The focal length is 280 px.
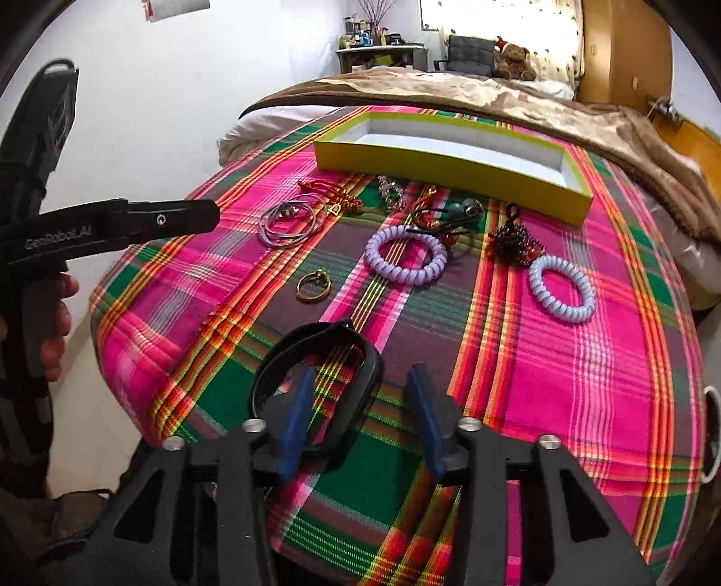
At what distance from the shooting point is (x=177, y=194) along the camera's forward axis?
1.138 metres

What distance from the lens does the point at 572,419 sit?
0.098m

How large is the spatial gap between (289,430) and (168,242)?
242 mm

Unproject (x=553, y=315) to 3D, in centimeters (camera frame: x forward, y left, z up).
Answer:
(13.7, -11.7, -0.8)

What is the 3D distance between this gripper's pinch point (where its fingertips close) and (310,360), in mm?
27

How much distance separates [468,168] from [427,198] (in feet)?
0.163

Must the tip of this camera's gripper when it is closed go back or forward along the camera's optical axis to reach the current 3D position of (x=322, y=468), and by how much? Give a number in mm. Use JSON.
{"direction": "back", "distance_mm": 26}

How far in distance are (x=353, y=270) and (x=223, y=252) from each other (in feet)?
0.363

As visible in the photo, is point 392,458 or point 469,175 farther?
point 469,175

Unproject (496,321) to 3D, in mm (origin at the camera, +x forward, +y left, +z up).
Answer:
(140, -76, -10)

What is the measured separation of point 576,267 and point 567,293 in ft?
0.115

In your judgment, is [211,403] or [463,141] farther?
[463,141]

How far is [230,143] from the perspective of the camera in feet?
2.316

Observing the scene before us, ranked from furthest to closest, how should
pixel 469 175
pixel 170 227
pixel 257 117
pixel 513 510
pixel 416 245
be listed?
1. pixel 257 117
2. pixel 469 175
3. pixel 416 245
4. pixel 170 227
5. pixel 513 510

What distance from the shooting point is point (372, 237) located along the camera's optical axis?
0.182 m

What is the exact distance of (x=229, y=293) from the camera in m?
0.171

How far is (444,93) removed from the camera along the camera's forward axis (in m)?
0.762

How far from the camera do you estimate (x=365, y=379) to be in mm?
111

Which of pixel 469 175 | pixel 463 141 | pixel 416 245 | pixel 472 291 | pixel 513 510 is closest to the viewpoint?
pixel 513 510

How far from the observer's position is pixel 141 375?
0.132m

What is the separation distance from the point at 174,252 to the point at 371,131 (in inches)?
11.79

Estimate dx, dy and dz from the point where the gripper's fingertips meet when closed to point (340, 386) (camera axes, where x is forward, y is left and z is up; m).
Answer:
(-0.003, 0.009, -0.003)

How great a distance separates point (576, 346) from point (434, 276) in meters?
0.097

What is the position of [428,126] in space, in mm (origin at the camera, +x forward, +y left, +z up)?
(308, -94, 235)

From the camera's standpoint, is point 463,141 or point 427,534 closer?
point 427,534

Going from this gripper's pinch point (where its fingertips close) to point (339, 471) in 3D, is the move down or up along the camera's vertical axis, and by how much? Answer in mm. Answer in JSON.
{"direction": "down", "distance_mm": 35}

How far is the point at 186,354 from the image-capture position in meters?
0.143
